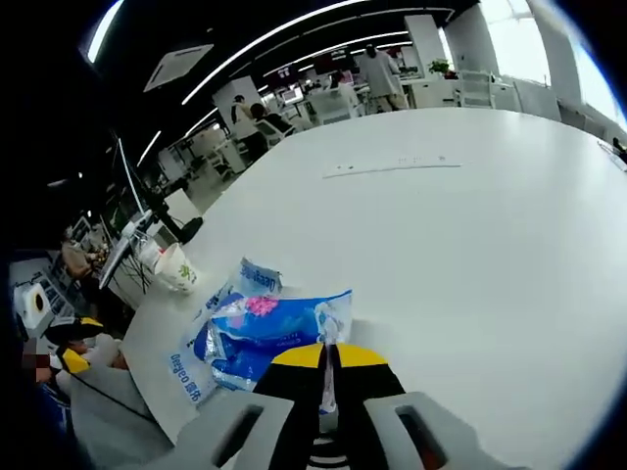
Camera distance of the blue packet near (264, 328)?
About 148 millimetres

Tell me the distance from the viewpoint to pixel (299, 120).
About 2829 millimetres

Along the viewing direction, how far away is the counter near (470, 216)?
About 227 millimetres

